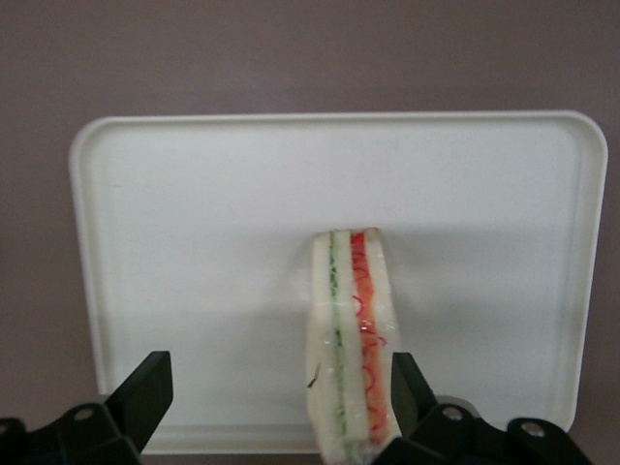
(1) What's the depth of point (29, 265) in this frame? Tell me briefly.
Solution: Point (29, 265) is at a depth of 0.289 meters.
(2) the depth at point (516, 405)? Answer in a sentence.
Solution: The distance between the camera and point (516, 405) comes out to 0.304 meters.
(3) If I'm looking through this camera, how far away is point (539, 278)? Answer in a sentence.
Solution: Relative to the camera, point (539, 278) sits at a depth of 0.285 meters.
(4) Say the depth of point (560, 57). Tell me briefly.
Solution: The camera depth at point (560, 57) is 0.257 meters.
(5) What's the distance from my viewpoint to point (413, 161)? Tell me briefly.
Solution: The distance between the lens and point (413, 161) is 0.270 meters.
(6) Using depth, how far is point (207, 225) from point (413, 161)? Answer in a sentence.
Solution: A string stretched from point (207, 225) to point (413, 161) would measure 0.158 meters.
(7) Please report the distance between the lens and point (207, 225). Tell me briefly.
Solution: The camera sees point (207, 225) at a depth of 0.280 meters.
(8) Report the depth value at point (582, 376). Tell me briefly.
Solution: The range from the camera to point (582, 376) is 0.299 meters.
